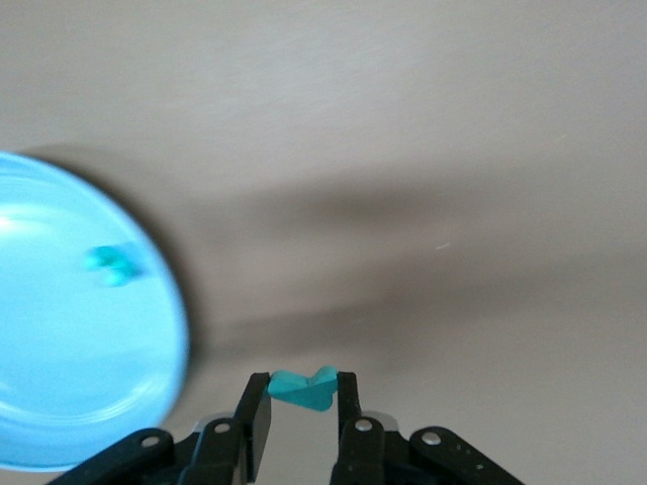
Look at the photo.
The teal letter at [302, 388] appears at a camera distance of 15.0 centimeters.
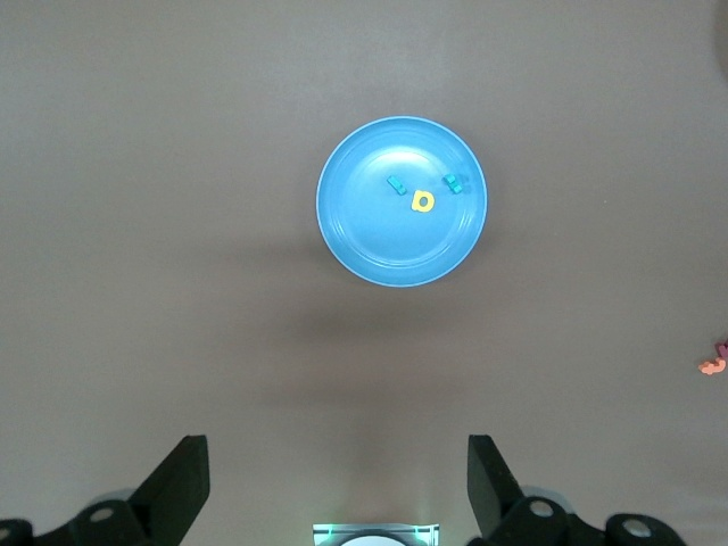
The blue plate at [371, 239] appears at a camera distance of 54.1 centimeters.
